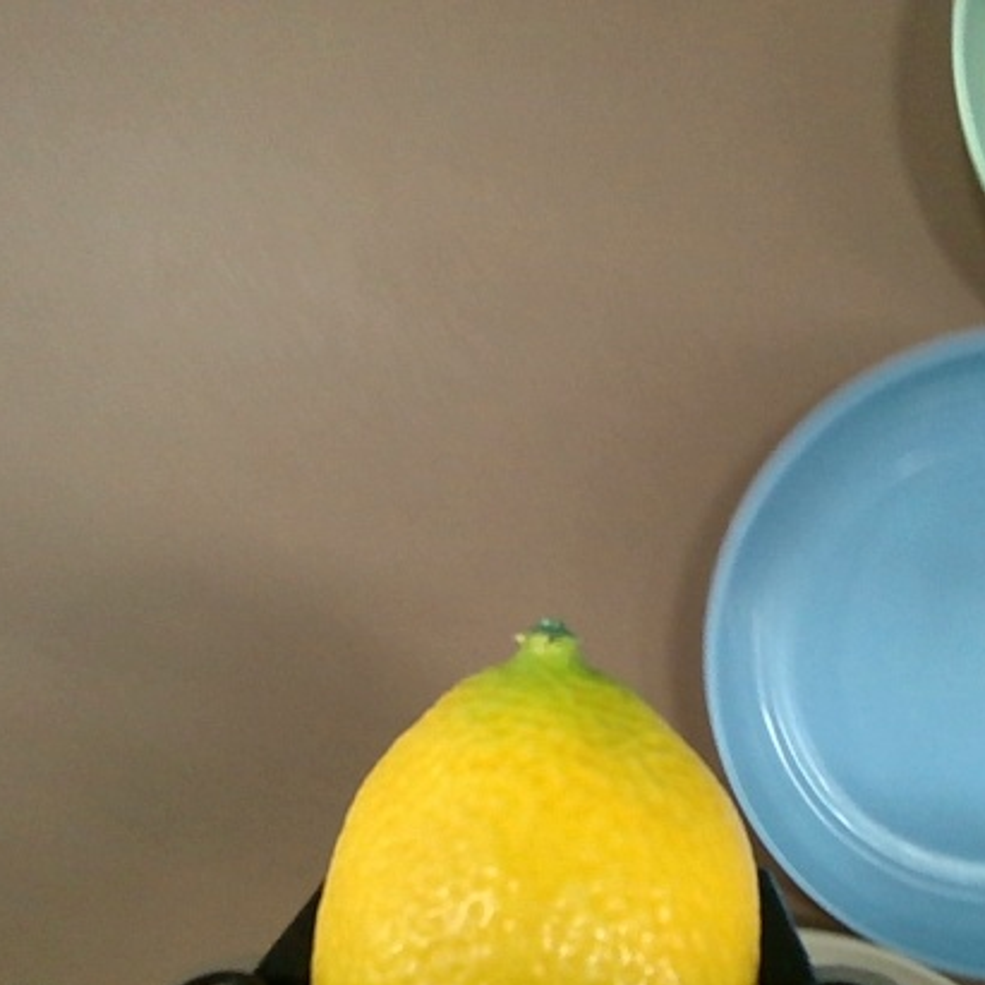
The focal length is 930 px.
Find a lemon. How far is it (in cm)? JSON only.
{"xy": [538, 952], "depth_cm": 10.0}
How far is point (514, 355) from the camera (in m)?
0.304
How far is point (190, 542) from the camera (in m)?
0.313
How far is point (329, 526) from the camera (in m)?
0.310
